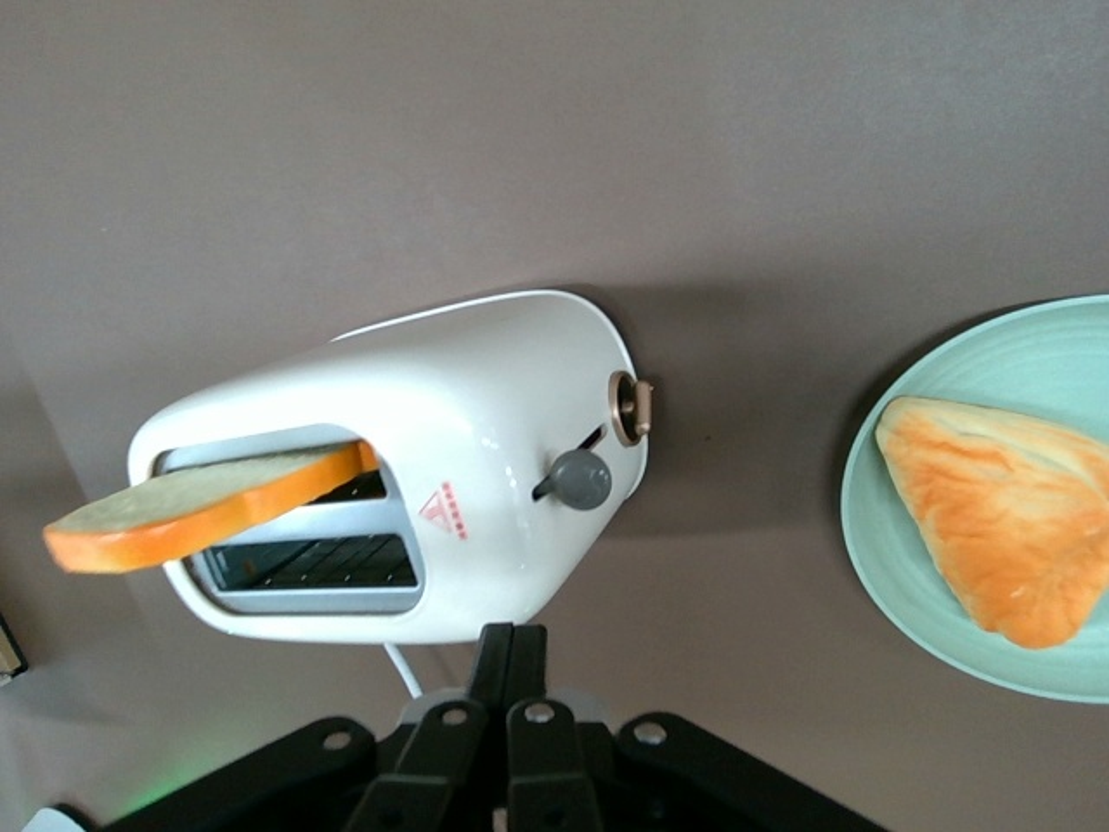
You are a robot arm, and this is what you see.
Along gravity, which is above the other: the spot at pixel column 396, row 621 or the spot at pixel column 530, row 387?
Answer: spot at pixel column 396, row 621
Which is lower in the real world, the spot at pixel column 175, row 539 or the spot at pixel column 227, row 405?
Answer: spot at pixel column 227, row 405
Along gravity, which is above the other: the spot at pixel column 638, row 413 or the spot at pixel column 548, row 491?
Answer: spot at pixel column 548, row 491
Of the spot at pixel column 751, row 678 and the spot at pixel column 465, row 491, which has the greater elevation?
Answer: spot at pixel column 465, row 491
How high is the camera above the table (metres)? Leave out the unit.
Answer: 0.353
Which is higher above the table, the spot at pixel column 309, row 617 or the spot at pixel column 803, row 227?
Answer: spot at pixel column 309, row 617
